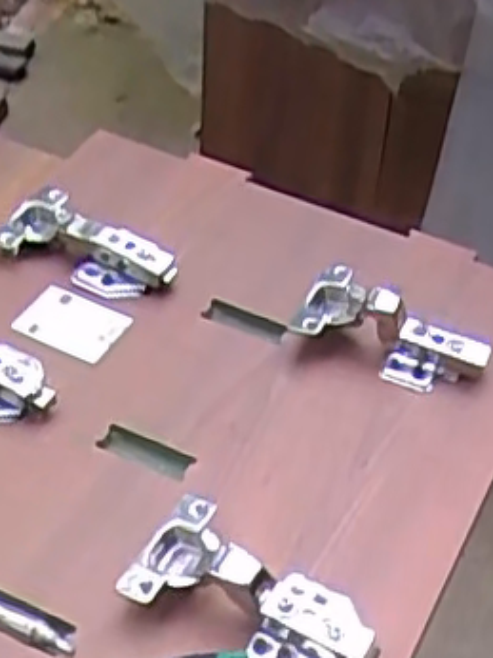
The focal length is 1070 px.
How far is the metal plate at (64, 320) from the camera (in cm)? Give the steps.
Edges: (11, 327), (133, 319)
Physical span ≈ 7.5 cm
Apparent span = √((133 - 11)² + (327 - 319)²) = 122 px
Depth = focal length × physical span / apparent span = 1070 × 7.5 / 122 = 65.8 cm
